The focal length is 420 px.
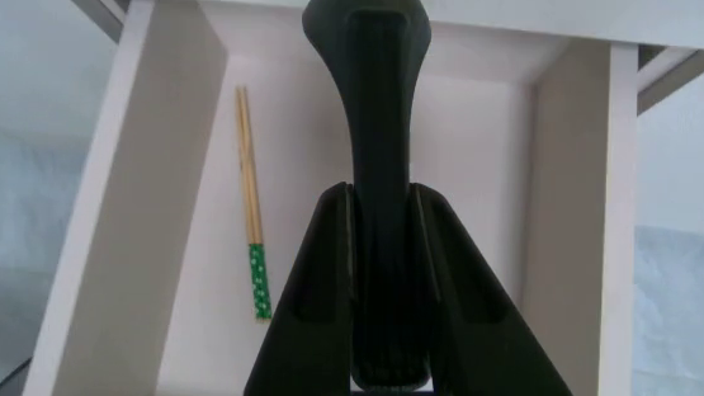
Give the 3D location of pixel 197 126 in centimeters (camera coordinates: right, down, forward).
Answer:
(-15.2, -7.0, 40.9)

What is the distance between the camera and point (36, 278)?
2.707ft

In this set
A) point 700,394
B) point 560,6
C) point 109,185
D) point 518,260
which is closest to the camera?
point 560,6

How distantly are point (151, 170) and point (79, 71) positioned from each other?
10.2cm

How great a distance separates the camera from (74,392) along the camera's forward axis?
281mm

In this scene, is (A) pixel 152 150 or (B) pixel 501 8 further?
(A) pixel 152 150

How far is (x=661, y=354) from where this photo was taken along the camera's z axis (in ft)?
2.343

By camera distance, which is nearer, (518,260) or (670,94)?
(670,94)

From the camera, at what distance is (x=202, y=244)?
422mm

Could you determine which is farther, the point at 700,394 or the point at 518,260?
the point at 700,394

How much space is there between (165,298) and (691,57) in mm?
454

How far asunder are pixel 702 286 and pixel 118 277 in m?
0.897

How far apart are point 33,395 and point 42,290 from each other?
698mm

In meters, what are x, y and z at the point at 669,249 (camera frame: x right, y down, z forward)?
(0.563, 0.092, 0.731)

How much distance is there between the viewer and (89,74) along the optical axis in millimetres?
347

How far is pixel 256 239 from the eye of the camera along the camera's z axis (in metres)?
0.424

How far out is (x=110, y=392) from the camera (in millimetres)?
323

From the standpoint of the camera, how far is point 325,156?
0.440m

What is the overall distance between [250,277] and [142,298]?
0.101m

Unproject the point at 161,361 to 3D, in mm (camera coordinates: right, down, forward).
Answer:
(-184, 159, 398)

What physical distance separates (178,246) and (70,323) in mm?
137

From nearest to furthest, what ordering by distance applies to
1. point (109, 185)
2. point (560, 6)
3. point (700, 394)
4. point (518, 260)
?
point (560, 6) → point (109, 185) → point (518, 260) → point (700, 394)

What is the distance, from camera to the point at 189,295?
412 mm
